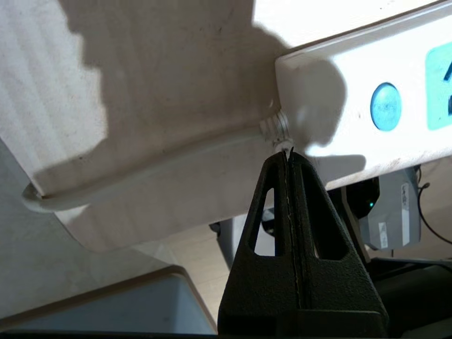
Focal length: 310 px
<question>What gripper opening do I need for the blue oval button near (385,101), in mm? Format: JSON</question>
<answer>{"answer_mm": 13}</answer>
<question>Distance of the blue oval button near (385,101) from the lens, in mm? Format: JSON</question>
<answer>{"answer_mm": 126}</answer>
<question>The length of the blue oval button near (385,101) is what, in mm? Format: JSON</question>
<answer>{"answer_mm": 20}</answer>
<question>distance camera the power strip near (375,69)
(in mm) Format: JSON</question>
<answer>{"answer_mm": 122}</answer>
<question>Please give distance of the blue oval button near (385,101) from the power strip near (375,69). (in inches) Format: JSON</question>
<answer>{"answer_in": 0.5}</answer>
